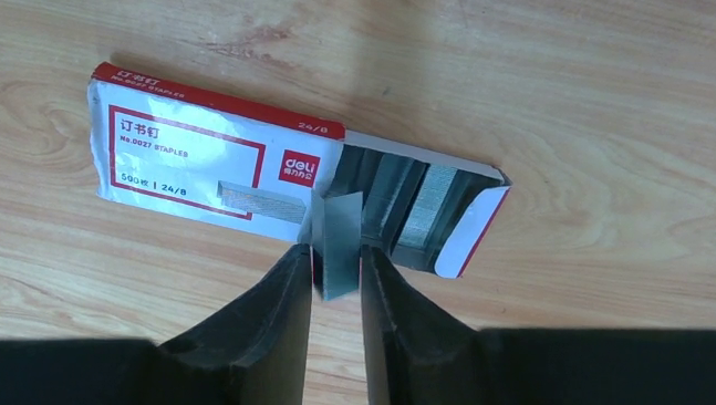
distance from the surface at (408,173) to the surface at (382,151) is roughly 1.1 cm
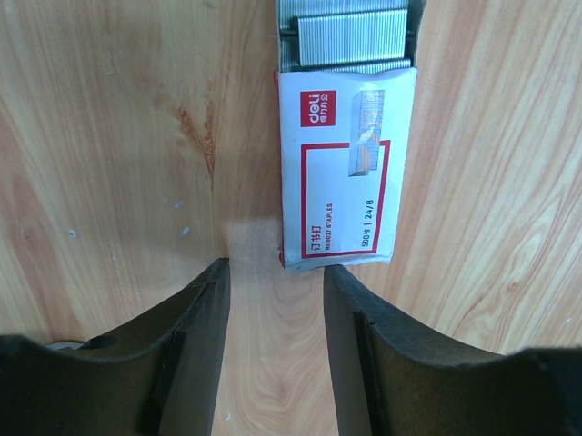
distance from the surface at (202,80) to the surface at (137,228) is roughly 5.8 cm
